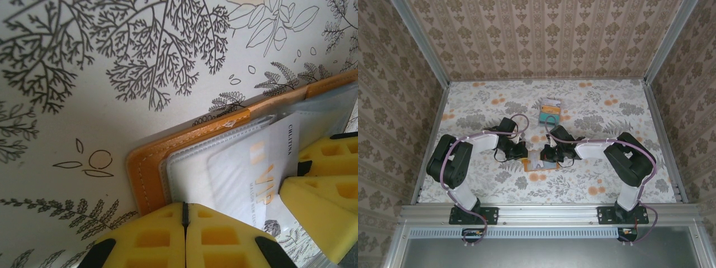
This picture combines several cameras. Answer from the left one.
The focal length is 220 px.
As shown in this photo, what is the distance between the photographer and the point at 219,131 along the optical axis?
94 millimetres

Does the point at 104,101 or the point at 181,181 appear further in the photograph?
the point at 181,181

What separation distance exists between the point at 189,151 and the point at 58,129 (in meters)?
0.045

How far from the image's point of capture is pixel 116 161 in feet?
0.247

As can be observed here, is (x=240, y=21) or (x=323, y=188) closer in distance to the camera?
(x=240, y=21)

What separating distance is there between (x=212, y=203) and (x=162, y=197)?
2.7 centimetres

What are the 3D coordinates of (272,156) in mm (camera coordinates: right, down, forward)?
(47, 12, 113)

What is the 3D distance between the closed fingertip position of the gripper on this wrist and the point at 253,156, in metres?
0.042

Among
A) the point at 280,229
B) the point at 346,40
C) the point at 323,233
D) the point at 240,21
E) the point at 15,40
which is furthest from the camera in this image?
the point at 280,229

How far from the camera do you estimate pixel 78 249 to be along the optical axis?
80mm

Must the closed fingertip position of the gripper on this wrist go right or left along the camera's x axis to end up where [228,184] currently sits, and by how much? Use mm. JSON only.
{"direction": "right", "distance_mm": 20}

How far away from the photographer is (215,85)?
87mm

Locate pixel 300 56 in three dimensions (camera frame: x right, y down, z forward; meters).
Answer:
(0.061, -0.040, 0.111)

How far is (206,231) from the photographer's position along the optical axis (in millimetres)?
69

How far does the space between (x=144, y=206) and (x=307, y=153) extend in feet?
0.331

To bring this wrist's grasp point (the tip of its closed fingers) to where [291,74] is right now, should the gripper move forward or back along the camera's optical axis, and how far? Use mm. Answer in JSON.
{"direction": "forward", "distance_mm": 19}

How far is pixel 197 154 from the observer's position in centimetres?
8.7

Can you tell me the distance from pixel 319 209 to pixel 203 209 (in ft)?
0.200

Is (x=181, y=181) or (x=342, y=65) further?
(x=342, y=65)

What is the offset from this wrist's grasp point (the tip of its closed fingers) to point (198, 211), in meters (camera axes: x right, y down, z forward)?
(0.005, -0.006, -0.012)

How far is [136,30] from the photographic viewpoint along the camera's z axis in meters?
0.063

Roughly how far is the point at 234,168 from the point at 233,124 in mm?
20

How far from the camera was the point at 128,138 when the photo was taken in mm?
75

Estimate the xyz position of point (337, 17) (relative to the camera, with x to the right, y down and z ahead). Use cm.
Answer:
(8.5, -6.3, 11.7)

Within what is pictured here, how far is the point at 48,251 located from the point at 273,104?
0.113 metres

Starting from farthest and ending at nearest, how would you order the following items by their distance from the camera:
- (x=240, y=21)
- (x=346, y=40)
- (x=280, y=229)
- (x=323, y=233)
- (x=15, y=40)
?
(x=280, y=229)
(x=346, y=40)
(x=323, y=233)
(x=240, y=21)
(x=15, y=40)

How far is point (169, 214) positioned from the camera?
80mm
